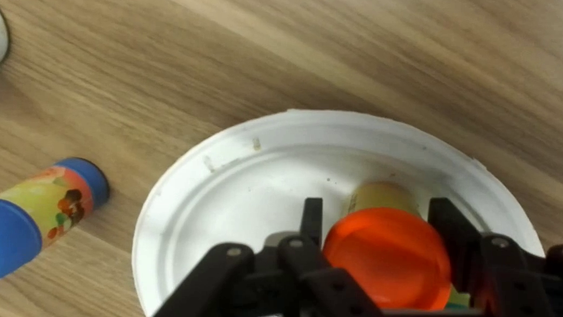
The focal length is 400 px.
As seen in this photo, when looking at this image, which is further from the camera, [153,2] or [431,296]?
[153,2]

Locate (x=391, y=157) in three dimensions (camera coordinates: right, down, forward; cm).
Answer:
(4.8, 0.0, 17.1)

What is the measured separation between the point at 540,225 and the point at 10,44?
0.912 ft

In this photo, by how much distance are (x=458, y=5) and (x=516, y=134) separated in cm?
6.2

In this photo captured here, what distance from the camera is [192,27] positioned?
0.186m

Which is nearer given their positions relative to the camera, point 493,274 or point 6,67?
point 493,274

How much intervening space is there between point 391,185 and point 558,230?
8.4 centimetres

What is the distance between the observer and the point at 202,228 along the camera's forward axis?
8.85 inches

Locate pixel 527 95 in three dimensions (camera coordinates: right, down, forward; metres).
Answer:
(0.105, -0.027, 0.164)

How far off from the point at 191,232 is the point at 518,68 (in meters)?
0.180

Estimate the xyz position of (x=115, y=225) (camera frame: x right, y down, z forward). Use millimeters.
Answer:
(-99, 40, 244)

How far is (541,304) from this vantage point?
8.6 centimetres

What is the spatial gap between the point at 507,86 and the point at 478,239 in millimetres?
76

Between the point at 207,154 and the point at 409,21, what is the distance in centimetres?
10.5

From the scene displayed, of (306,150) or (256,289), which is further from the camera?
(306,150)

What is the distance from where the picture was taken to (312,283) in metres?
0.096

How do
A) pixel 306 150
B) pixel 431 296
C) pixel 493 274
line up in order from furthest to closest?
pixel 306 150 → pixel 431 296 → pixel 493 274

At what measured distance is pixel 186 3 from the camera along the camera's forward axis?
7.19 inches

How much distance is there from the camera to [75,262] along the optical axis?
0.264 meters

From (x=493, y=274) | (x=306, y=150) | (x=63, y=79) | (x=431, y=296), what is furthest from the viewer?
(x=63, y=79)

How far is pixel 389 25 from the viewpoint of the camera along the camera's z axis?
0.546 ft

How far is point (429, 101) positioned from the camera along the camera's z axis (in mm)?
174

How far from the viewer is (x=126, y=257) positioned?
253 millimetres
